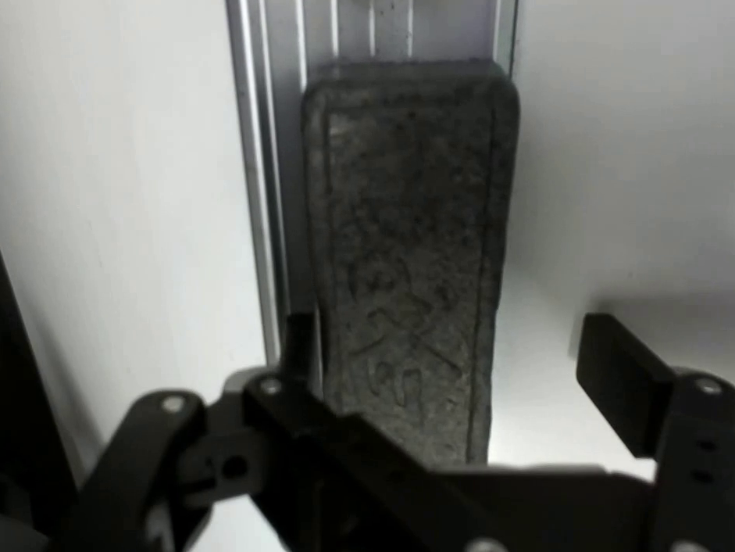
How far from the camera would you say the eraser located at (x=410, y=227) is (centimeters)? roughly 13.9 cm
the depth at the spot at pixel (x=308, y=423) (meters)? roughly 0.101 m
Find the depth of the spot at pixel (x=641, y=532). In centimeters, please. roughly 7.9 cm
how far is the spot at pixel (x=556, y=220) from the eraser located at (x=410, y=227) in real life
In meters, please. roughly 0.055 m
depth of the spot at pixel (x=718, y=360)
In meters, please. roughly 0.152 m
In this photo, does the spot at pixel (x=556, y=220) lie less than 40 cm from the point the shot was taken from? yep
